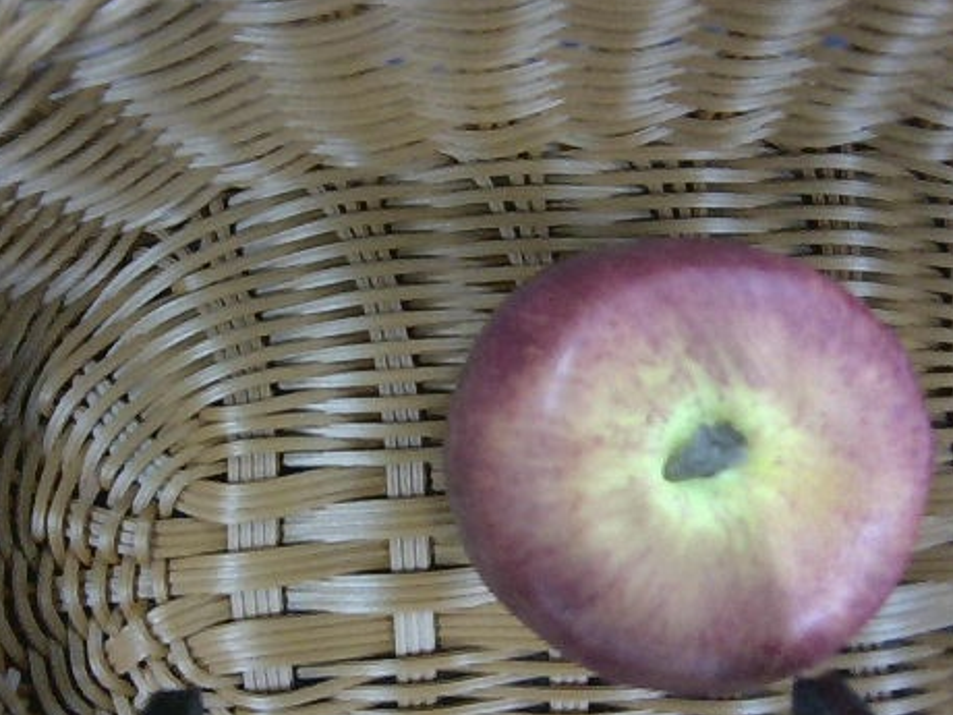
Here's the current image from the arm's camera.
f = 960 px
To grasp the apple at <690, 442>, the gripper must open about 7.1 cm.
